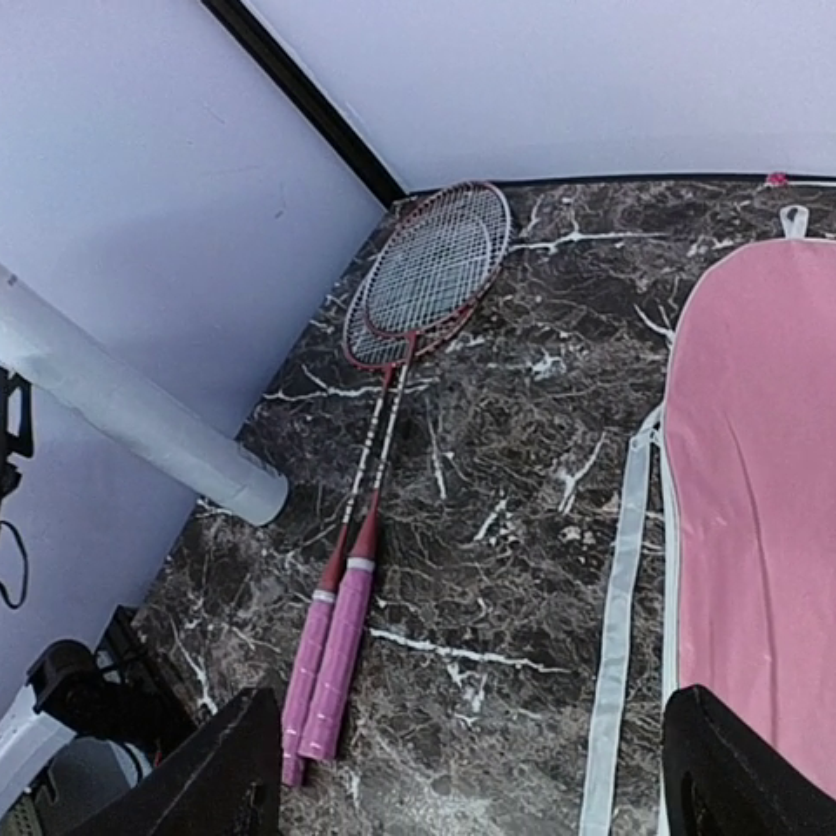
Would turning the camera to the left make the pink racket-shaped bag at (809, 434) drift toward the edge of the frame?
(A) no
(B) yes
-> (B) yes
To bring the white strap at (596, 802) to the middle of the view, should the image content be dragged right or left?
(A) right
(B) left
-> (B) left
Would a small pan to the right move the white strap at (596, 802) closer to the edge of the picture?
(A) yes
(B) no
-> (B) no
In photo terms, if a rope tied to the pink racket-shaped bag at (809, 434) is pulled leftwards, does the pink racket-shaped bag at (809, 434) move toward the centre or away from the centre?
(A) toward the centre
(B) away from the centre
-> (A) toward the centre
